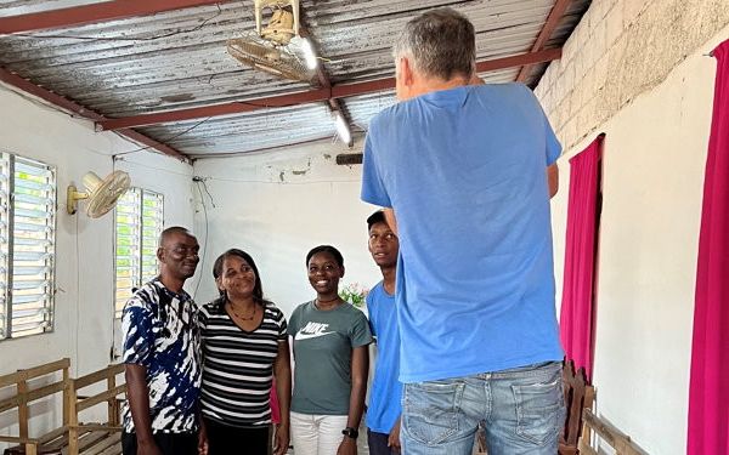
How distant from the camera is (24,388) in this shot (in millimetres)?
4074

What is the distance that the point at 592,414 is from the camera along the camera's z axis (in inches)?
140

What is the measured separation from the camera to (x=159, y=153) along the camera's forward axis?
7.43 m

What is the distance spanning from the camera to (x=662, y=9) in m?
2.91

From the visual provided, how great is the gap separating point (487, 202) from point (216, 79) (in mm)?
4420

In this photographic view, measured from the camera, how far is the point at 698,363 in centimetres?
209

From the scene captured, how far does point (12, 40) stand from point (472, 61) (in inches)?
148

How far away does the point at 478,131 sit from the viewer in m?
1.08

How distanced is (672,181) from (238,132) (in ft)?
18.0

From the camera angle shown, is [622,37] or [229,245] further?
[229,245]

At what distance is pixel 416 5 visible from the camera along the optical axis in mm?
4086

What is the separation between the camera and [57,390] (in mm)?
4270

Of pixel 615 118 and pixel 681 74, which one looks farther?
pixel 615 118

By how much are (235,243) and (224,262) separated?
6.01m

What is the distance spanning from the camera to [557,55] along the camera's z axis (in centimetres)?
540

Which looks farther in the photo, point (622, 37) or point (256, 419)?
point (622, 37)

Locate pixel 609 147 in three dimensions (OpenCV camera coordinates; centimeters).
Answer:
(151, -50, 379)

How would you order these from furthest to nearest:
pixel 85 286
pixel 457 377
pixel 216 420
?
1. pixel 85 286
2. pixel 216 420
3. pixel 457 377

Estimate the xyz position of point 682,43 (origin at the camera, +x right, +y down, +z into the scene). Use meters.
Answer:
(1.37, -0.80, 2.64)

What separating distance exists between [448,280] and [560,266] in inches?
187

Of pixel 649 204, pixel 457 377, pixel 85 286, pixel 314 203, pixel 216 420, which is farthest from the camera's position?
pixel 314 203

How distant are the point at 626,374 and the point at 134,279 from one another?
16.7 ft

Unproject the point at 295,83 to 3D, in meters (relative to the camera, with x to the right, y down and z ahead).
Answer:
(-0.61, -1.28, 5.42)
